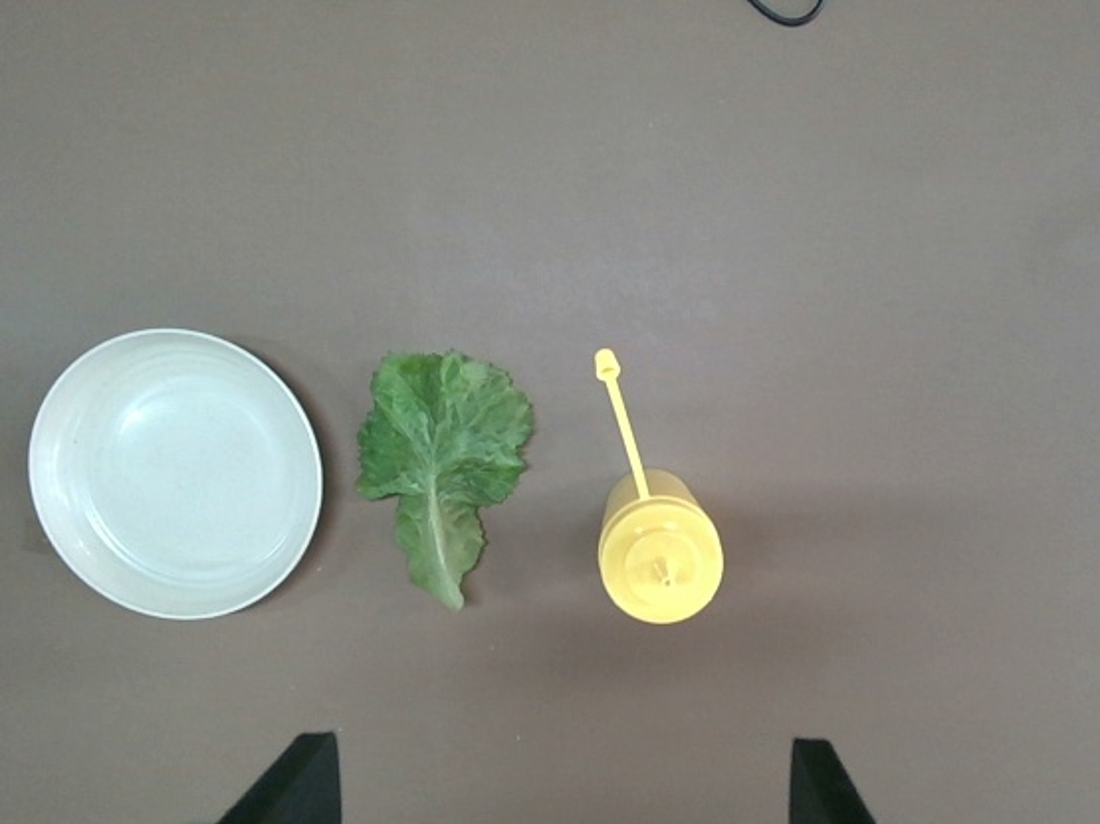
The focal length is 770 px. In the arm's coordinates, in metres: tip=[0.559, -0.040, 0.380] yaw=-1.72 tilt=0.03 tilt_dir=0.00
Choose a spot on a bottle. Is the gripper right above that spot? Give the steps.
Bottle: pixel (659, 557)
Spot straight below the gripper: (599, 561)
Gap right in the image: about 0.029 m
Gap up in the image: about 0.004 m
Image right, in the arm's axes = (cos(yaw), sin(yaw)) = (cos(-1.72), sin(-1.72)) = (-0.149, -0.989)
Image up, in the arm's axes = (-sin(yaw), cos(yaw)) = (0.989, -0.149)
Move = gap right * image right + gap up * image up = 0.029 * (-0.149, -0.989) + 0.004 * (0.989, -0.149) = (0.000, -0.029) m
Goal = tip + move = (0.559, -0.040) + (0.000, -0.029) = (0.559, -0.069) m
Distance to move = sqrt(0.000^2 + (-0.029)^2) = 0.029 m
Lined up (within 0.02 m)? 0.029 >= 0.02, so no
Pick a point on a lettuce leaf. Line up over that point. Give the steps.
Lettuce leaf: pixel (442, 462)
Spot straight below the gripper: (599, 561)
Gap right in the image: about -0.108 m
Gap up in the image: about 0.041 m
Image right, in the arm's axes = (cos(yaw), sin(yaw)) = (cos(-1.72), sin(-1.72)) = (-0.149, -0.989)
Image up, in the arm's axes = (-sin(yaw), cos(yaw)) = (0.989, -0.149)
Move = gap right * image right + gap up * image up = -0.108 * (-0.149, -0.989) + 0.041 * (0.989, -0.149) = (0.057, 0.101) m
Goal = tip + move = (0.559, -0.040) + (0.057, 0.101) = (0.616, 0.061) m
Distance to move = sqrt(0.057^2 + 0.101^2) = 0.116 m
Already lined up (within 0.02 m)? 0.116 >= 0.02, so no
